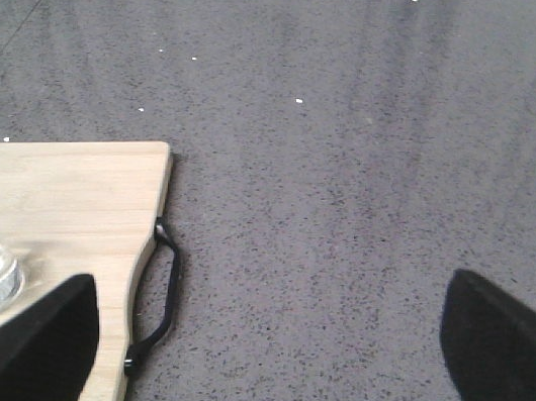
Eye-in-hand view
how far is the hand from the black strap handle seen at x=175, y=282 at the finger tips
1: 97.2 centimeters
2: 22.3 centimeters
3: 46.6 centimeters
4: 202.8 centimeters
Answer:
2
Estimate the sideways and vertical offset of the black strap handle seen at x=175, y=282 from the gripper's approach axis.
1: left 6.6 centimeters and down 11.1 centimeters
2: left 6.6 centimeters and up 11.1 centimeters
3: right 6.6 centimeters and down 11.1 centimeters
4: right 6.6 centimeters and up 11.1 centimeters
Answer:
1
